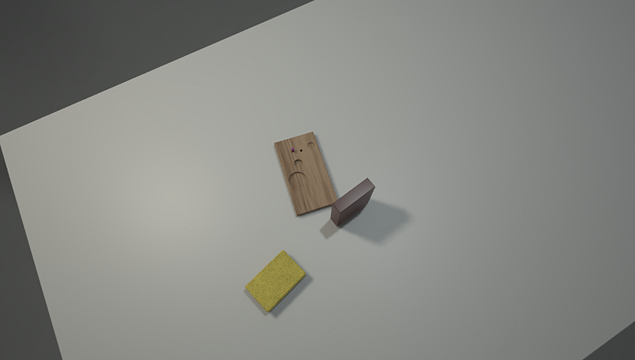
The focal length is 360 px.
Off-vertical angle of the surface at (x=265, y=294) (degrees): 90
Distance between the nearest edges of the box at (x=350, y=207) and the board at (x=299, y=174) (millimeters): 16
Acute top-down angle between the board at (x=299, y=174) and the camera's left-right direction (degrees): 72
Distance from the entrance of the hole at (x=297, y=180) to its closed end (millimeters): 6
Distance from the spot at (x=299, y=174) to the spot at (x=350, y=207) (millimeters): 169
